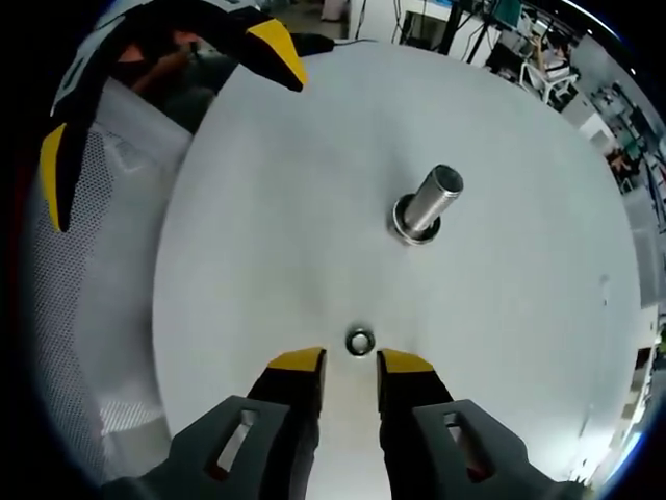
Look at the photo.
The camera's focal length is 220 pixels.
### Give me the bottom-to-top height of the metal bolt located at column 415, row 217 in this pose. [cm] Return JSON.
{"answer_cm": 6.6}

